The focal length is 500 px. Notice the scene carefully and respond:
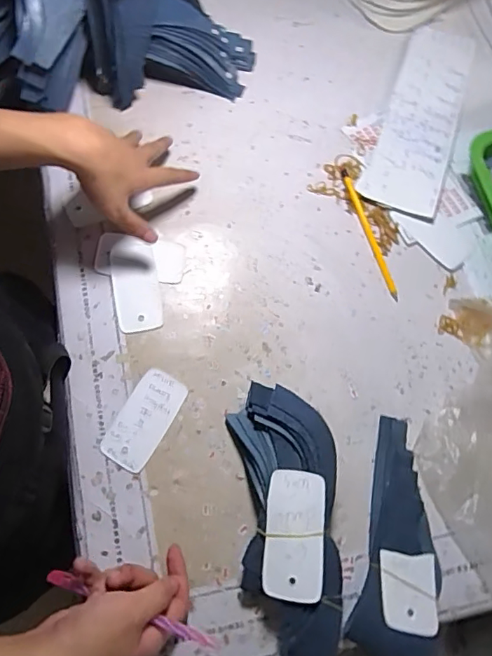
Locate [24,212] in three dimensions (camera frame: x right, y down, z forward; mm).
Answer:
(-281, -147, 597)

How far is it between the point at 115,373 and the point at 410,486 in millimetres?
332

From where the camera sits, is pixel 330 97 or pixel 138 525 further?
pixel 330 97

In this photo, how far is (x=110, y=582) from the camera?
458 mm

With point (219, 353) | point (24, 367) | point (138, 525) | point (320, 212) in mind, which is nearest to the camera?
point (24, 367)

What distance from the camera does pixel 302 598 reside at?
47.3 cm

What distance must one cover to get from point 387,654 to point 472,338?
1.084 feet

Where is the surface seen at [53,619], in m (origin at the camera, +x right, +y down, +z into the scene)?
(-0.164, 0.241, 0.439)

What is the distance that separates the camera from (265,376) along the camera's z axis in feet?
1.872

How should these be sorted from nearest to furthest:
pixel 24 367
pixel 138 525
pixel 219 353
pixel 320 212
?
1. pixel 24 367
2. pixel 138 525
3. pixel 219 353
4. pixel 320 212

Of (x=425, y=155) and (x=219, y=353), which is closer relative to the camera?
(x=219, y=353)

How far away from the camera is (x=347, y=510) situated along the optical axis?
545 millimetres

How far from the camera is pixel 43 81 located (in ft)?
1.704

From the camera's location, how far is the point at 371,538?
0.536 m

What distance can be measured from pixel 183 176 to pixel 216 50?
0.190 metres

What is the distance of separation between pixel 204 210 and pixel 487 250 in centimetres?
35.3

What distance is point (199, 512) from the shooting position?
0.530 m

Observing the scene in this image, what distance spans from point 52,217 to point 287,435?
374 millimetres

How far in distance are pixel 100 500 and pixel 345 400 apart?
279 mm

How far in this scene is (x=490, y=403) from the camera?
0.581 metres

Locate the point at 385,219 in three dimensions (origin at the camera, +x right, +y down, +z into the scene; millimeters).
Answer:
(172, -139, 631)

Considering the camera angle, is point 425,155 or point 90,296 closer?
point 90,296

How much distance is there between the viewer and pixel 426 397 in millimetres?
592
